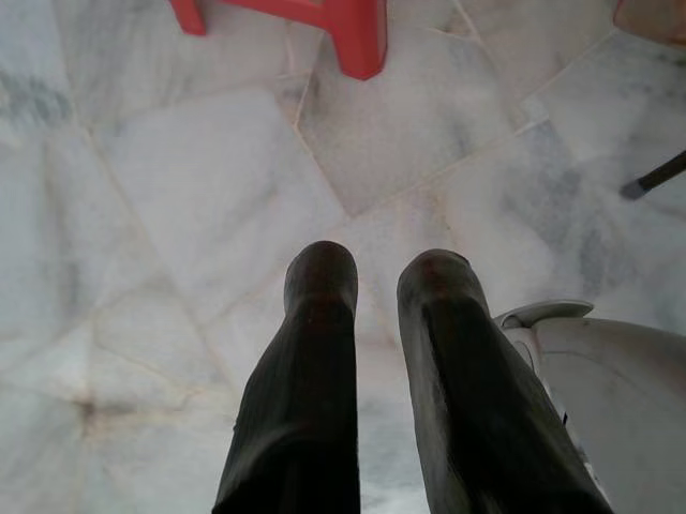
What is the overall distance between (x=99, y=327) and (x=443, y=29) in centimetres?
72.1

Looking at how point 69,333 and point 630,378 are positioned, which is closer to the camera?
point 630,378

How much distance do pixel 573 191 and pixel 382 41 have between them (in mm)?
361

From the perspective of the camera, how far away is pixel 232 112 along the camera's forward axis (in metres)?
0.698

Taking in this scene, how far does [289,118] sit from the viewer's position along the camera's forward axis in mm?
689

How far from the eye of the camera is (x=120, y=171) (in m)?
0.710

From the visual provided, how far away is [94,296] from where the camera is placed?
705mm

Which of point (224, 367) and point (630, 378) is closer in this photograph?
point (630, 378)

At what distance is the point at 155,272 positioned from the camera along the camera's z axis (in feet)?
2.288

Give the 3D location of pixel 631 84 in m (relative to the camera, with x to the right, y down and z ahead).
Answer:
(0.432, -0.258, 0.653)

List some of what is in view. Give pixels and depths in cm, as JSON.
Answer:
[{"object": "stool leg", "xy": [360, 33], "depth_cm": 56.9}]

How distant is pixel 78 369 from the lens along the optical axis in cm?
70.2

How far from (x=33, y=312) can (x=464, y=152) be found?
28.99 inches

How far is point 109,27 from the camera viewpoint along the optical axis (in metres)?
0.723

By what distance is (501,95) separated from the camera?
0.667 m

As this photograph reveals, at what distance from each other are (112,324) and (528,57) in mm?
777

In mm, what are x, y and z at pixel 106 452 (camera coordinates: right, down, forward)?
(-378, 314, 692)
